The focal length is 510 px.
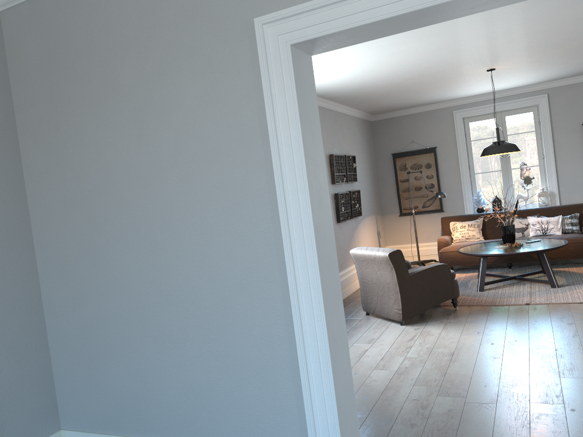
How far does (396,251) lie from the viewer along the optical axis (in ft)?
17.1

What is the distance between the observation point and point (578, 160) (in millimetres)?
7946

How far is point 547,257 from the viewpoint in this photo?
604 cm

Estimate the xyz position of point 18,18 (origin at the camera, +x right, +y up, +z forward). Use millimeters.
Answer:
(-1438, 1057, 2677)

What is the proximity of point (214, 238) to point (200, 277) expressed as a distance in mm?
199

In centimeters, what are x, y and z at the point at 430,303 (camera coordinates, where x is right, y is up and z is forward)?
(146, -89, 537)

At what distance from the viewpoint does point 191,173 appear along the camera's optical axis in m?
2.31

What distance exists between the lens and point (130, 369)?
257cm

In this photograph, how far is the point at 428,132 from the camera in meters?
8.85

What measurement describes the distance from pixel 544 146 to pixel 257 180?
24.0 ft

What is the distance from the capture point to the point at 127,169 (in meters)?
2.46

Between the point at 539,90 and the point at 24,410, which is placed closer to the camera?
the point at 24,410

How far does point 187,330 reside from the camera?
2.40 metres

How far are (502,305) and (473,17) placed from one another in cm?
303

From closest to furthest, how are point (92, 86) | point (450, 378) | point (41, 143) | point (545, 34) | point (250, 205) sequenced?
point (250, 205) → point (92, 86) → point (41, 143) → point (450, 378) → point (545, 34)

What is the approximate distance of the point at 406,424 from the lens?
123 inches

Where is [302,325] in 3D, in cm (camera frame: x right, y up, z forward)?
(5, -44, 211)

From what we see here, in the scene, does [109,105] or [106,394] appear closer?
[109,105]

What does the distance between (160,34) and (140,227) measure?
0.91 meters

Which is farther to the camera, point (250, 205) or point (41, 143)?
point (41, 143)

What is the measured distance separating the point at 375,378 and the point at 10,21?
11.0 ft

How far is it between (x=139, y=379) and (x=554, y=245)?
5298 mm

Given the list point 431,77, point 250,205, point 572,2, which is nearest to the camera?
point 250,205
